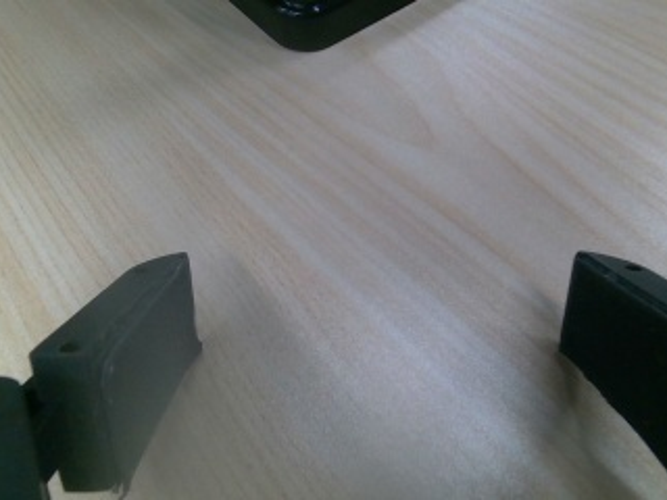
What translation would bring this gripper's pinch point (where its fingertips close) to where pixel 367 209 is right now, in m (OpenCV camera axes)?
(-0.001, -0.017, 0.006)

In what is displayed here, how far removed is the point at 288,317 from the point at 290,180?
39 millimetres

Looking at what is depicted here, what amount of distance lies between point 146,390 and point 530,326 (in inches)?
3.14

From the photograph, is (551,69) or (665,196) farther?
(551,69)

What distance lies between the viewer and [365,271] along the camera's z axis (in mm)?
109

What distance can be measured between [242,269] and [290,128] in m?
0.047

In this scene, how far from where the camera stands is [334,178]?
12.3 cm

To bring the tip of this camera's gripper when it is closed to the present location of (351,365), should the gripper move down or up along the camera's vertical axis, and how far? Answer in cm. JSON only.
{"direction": "down", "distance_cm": 1.9}

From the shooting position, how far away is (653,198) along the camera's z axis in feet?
0.385

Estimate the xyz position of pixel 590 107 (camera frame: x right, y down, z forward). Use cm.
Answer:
(7.7, -4.3, 13.4)

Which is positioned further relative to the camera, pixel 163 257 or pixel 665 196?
pixel 665 196

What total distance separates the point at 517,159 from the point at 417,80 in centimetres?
4.0

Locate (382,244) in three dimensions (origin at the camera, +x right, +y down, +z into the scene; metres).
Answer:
(0.012, -0.001, 0.113)

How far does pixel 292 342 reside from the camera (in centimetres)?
10.1

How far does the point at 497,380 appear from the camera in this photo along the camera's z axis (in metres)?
0.096

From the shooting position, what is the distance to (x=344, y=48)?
0.148 m

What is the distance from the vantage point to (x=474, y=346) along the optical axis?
9.9 cm

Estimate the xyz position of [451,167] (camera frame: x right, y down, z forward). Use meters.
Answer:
(0.032, -0.023, 0.124)

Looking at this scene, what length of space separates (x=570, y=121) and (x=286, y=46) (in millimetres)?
91

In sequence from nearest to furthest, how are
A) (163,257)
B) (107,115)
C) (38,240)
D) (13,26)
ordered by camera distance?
(163,257), (38,240), (107,115), (13,26)

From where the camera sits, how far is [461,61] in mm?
144

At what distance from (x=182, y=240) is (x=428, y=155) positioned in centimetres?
7.0

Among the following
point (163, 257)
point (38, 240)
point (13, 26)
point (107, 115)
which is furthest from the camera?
point (13, 26)

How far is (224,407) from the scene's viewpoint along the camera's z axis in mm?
95

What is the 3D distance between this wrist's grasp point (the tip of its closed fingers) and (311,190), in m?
0.029

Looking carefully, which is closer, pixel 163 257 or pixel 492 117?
pixel 163 257

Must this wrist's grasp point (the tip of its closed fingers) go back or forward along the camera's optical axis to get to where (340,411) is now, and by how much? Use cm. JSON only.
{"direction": "back", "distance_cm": 1.9}
